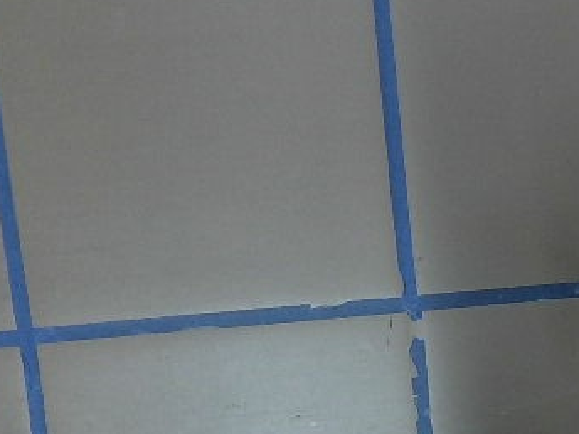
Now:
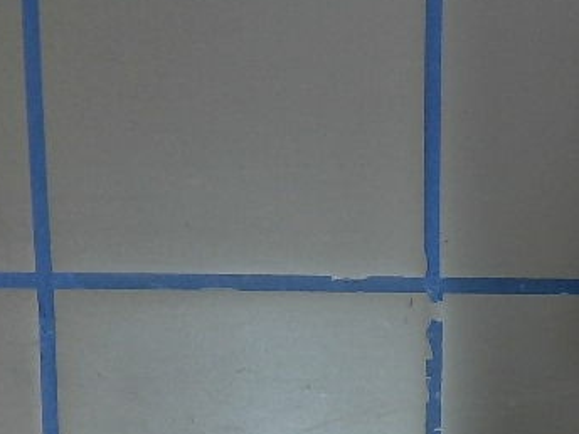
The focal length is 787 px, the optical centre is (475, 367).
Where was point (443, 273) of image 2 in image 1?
[420, 291]
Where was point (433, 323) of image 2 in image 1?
[415, 342]
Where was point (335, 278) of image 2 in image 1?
[314, 306]
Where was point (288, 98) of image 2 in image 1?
[250, 133]
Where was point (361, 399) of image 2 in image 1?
[350, 424]
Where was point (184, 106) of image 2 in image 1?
[147, 152]
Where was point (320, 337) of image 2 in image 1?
[304, 366]
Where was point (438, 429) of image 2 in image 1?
out of view
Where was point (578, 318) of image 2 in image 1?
[558, 323]
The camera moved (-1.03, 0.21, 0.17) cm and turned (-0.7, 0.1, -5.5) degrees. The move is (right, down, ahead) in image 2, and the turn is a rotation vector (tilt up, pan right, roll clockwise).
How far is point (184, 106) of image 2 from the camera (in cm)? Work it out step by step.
Match in image 1: (147, 152)
Lens distortion: small
Corrected for the turn = (147, 152) rotated by (0.7, -0.1, 5.5) degrees = (167, 111)
Parallax in x = 167 - 184 = -17 px
Pixels from centre = 167 - 475 = -308 px
Depth = (focal length * move right - pixels from centre * move ahead) / parallax = (787 * (-1.03) - (-308) * 0.17) / (-17) = (-810.61 - (-52.36)) / (-17) = -758.25 / (-17) = 44.6 cm
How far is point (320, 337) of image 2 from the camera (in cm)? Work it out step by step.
Match in image 1: (304, 366)
Lens distortion: small
Corrected for the turn = (304, 366) rotated by (0.7, -0.1, 5.5) degrees = (304, 340)
Parallax in x = 304 - 320 = -16 px
Pixels from centre = 304 - 475 = -171 px
Depth = (focal length * move right - pixels from centre * move ahead) / parallax = (787 * (-1.03) - (-171) * 0.17) / (-16) = (-810.61 - (-29.07)) / (-16) = -781.54 / (-16) = 48.8 cm
